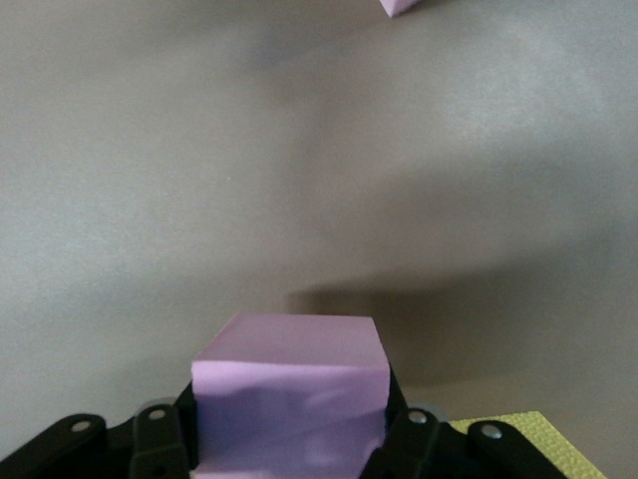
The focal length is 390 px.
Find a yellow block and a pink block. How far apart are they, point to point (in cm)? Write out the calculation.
Yellow block: at (532, 423), depth ~ 21.8 cm
Pink block: at (291, 388), depth ~ 12.2 cm
Offset in the image plane ~ 14.2 cm
Depth offset = 21.8 - 12.2 = 9.6 cm
Straight-line distance = sqrt(offset in the image plane**2 + depth offset**2) = sqrt(14.2**2 + 9.6**2) = 17.1 cm
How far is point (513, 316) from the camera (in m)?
0.219
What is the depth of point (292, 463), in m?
0.124
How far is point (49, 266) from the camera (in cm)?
21.8
